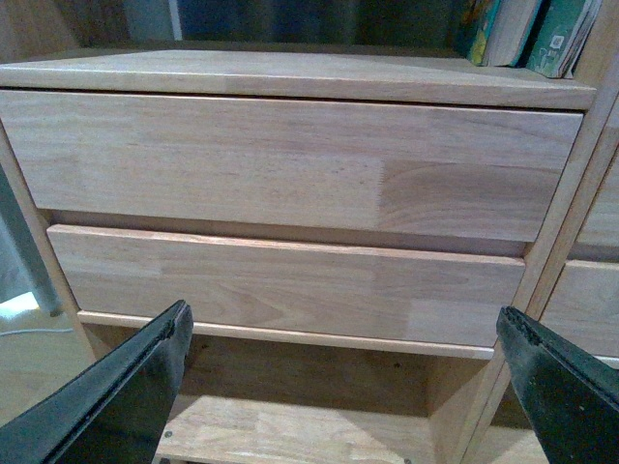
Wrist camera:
Operator: How far ahead of your fingertips is the thick book at (568, 19), counting only the way the gripper faces? Round it. Say it as you would aloud.
Robot: thirty-two centimetres
Operator: To get the tool pointing straight at the thick book at (568, 19), which way do I go and by how much? Round it. Say it as you would aloud.
Robot: right by twenty-two centimetres, up by seven centimetres
